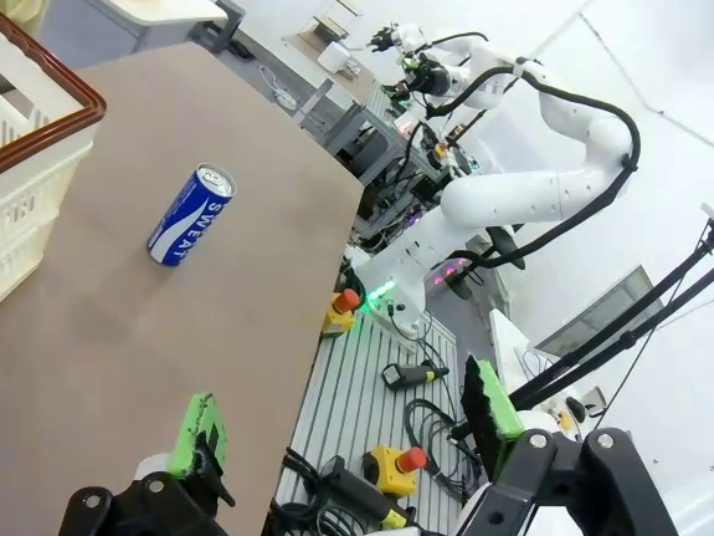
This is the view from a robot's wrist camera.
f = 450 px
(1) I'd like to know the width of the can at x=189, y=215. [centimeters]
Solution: 5.0 centimeters
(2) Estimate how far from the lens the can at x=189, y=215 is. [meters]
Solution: 0.487 meters
